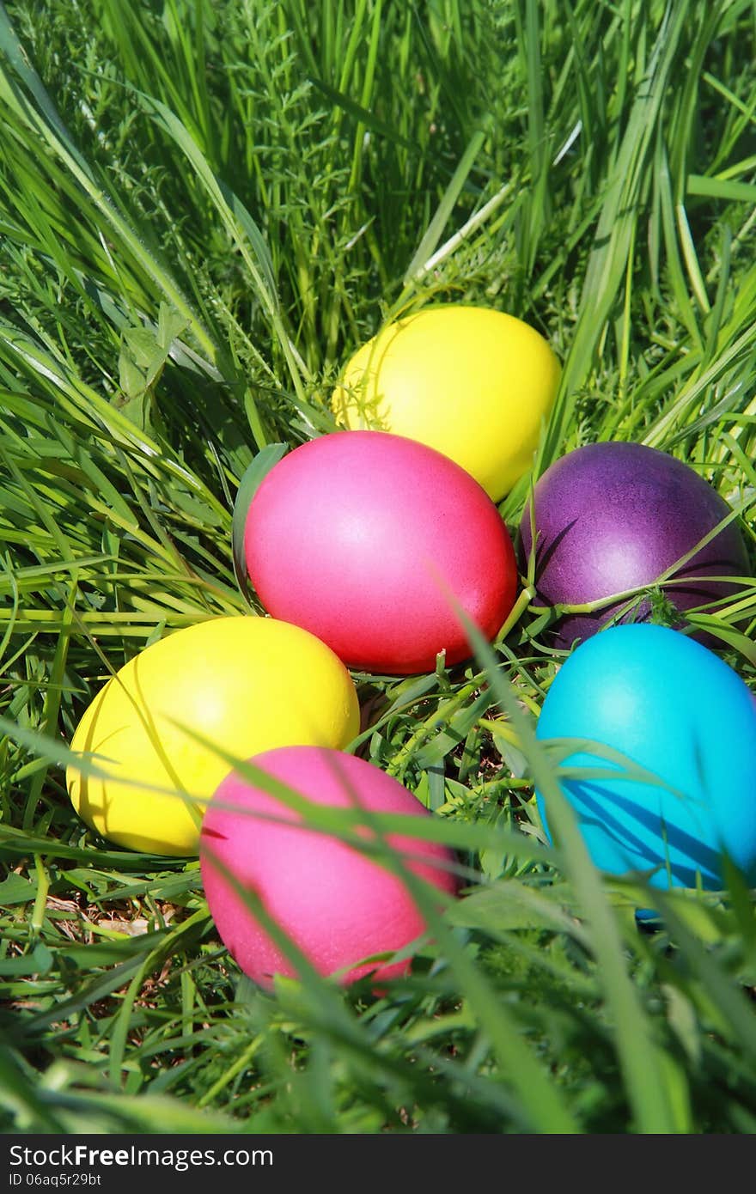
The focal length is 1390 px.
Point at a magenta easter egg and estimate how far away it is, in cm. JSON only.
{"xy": [379, 551], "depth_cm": 28.3}
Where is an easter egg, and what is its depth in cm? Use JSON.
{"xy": [214, 704], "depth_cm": 26.4}
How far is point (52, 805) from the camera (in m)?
0.285
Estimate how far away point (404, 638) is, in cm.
28.9
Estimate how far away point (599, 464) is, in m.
0.301
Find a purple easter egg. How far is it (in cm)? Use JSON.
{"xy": [627, 534], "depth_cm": 29.0}
